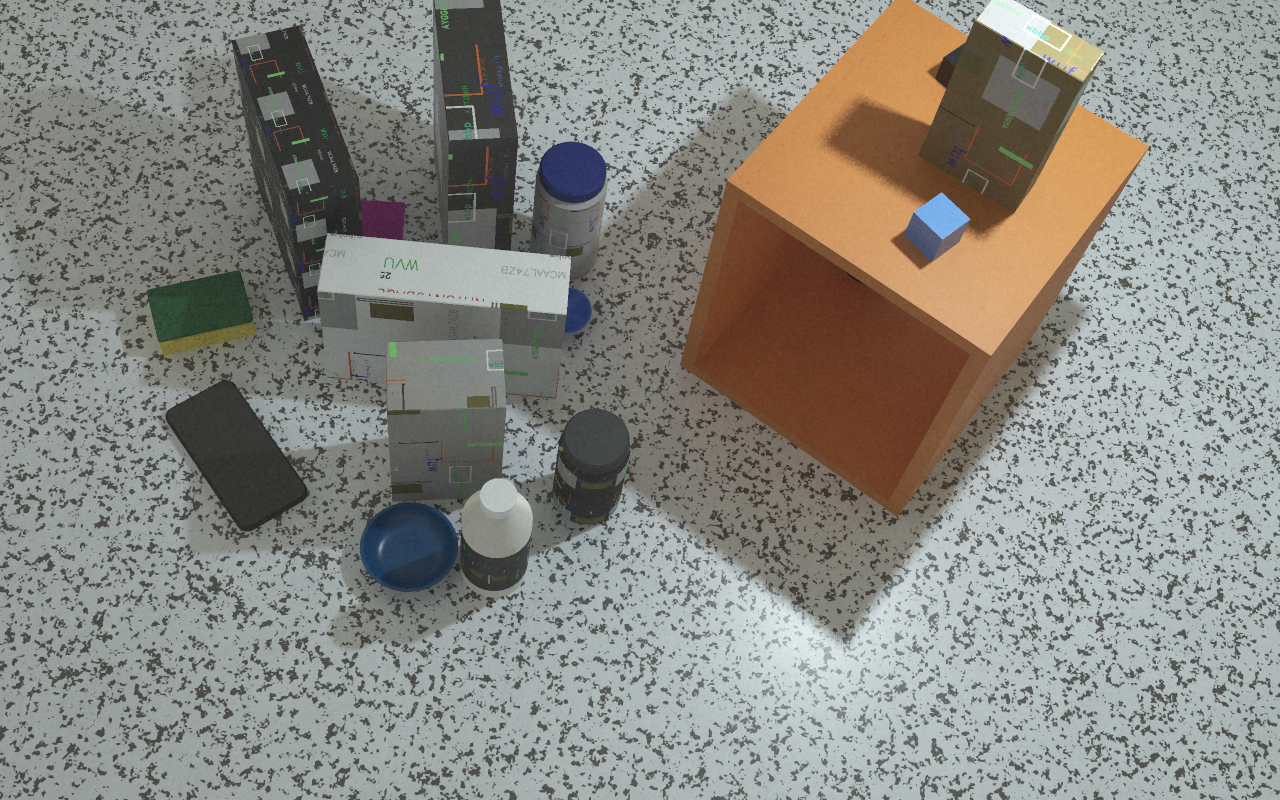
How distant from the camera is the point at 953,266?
1.294 meters

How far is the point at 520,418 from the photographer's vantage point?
4.997 ft

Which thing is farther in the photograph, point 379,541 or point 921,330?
point 921,330

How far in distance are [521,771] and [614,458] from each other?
0.886ft

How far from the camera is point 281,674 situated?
138.4 cm

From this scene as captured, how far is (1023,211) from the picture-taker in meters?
1.327

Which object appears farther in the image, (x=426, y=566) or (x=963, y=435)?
(x=963, y=435)

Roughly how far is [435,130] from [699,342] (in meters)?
0.332

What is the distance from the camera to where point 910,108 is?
1.366m

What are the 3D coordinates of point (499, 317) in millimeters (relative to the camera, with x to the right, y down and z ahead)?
(-120, -71, 1412)

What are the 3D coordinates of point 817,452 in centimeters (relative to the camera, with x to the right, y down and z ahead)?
(16.4, 4.8, 152.4)

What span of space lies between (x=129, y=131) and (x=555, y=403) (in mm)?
511

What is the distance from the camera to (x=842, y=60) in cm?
138.2

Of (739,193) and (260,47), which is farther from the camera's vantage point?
(260,47)

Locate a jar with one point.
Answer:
(591, 466)

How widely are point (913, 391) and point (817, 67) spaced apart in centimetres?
40.5

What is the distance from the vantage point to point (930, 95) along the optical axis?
1374 mm

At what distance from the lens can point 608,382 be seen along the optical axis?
1.551 meters
